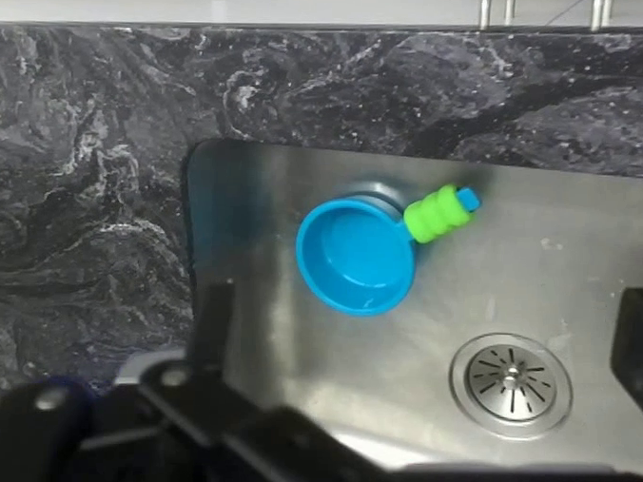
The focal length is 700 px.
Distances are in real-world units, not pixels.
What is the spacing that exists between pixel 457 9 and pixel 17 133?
413 millimetres

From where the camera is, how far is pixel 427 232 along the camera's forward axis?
0.621 m

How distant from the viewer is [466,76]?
455mm

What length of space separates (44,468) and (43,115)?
59.1 centimetres

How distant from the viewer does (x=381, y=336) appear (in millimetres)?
735

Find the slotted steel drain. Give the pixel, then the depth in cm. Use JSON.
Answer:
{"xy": [512, 384], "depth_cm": 69.2}

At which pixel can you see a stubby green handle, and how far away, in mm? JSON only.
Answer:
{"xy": [436, 216], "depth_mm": 606}

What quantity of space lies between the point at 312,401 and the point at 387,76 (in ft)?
1.460

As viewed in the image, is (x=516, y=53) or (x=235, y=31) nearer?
(x=516, y=53)

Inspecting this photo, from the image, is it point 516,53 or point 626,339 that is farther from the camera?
point 516,53

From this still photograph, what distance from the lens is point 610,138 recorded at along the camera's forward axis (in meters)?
0.433

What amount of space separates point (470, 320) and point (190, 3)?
0.397m

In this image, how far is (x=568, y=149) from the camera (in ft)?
1.461

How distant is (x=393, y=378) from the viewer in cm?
74.9

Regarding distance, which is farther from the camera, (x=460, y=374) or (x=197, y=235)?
(x=460, y=374)

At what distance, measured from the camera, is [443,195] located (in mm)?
600

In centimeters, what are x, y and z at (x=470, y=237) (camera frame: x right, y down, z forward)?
(13.7, -0.4, 65.1)

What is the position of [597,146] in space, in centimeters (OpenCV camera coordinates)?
(17.1, -5.9, 43.8)

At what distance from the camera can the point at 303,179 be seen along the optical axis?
68.8 centimetres
